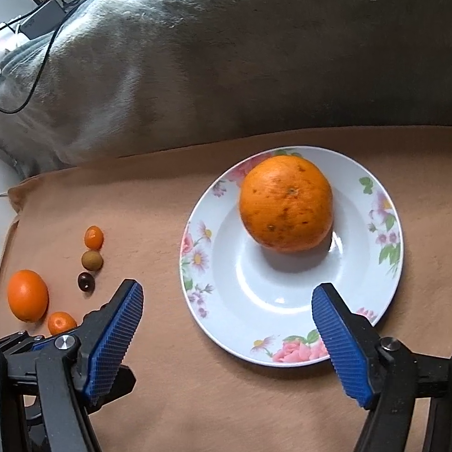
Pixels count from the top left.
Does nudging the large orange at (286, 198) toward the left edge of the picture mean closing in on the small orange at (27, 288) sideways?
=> yes
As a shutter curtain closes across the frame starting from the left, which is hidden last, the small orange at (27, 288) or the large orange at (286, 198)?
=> the large orange
